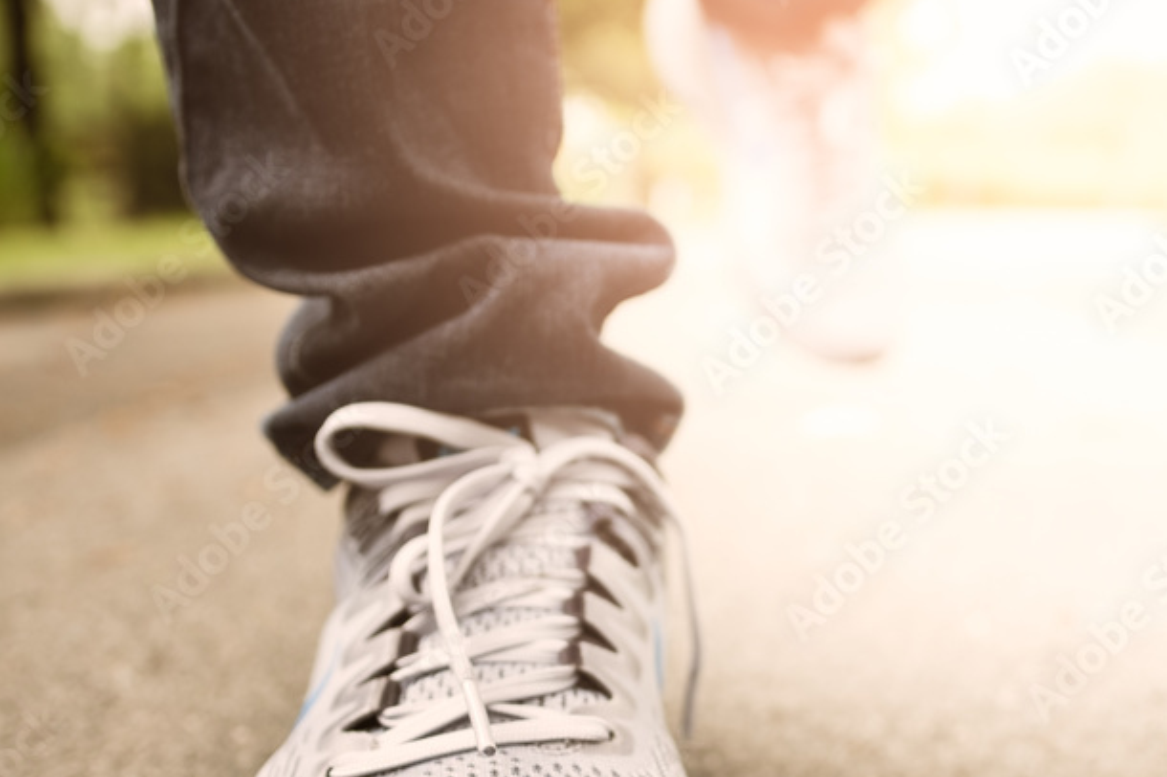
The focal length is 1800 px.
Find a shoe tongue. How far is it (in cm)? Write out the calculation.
Location: (525, 557)
Endpoints: (460, 695), (578, 408)
Size in the image = √((578 − 460)² + (695 − 408)²) = 310 px
Physical size ≈ 8.0 cm
Distance from the camera = focal length × physical size ÷ size in the image = 1800 × 8.0 ÷ 310 = 46.5 cm
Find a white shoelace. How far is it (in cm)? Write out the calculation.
Location: (446, 554)
Endpoints: (484, 753), (488, 427)
Size in the image = √((488 − 484)² + (753 − 427)²) = 326 px
Physical size ≈ 8.2 cm
Distance from the camera = focal length × physical size ÷ size in the image = 1800 × 8.2 ÷ 326 = 45.3 cm
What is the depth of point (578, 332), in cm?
49.3
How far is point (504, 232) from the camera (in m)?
0.498
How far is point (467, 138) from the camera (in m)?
0.493
